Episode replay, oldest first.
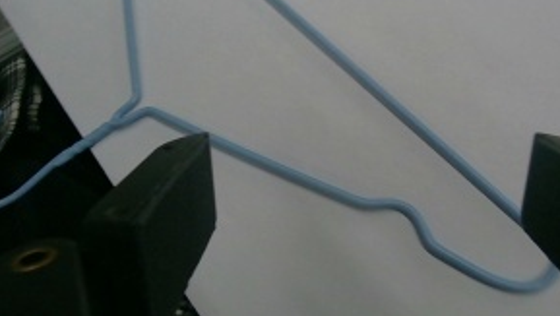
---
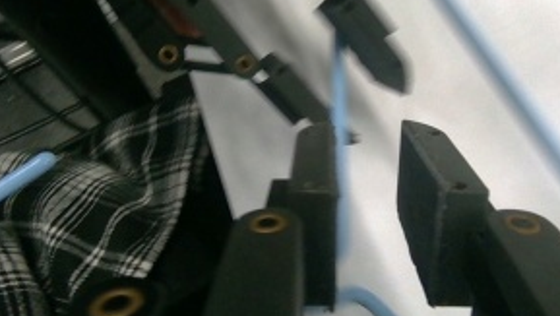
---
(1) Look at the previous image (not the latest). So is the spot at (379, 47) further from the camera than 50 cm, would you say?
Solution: Nope.
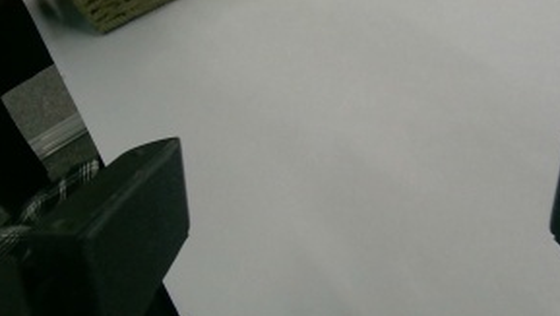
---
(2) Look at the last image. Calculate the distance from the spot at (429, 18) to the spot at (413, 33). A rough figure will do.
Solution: About 2 cm apart.
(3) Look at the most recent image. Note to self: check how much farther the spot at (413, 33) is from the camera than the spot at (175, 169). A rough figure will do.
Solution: Depth difference is 22 cm.
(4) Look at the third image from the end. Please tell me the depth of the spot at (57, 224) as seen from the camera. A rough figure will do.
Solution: Its depth is about 24 cm.
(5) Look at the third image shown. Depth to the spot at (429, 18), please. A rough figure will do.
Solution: Its depth is about 31 cm.
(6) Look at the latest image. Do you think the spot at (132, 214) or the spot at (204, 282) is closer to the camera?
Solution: The spot at (132, 214), I think.
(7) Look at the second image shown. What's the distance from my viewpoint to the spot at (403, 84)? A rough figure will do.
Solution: Looks like 15 cm.
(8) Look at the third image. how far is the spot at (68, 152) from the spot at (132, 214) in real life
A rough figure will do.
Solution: My estimate is 125 cm.
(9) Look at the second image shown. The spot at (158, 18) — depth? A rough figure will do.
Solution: The depth is 13 cm.
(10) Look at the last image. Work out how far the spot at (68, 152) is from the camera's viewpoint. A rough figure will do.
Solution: It's 120 cm away.
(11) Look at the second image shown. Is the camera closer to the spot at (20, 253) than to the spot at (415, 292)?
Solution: Nope.
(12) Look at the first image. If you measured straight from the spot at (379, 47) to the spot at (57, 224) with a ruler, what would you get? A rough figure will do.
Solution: Roughly 20 cm.
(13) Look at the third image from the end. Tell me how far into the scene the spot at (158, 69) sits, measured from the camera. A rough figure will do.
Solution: Its depth is about 25 cm.
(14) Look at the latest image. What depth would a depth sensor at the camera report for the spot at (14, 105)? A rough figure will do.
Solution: 137 cm, roughly.
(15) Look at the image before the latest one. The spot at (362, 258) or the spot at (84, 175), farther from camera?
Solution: It would be the spot at (84, 175).
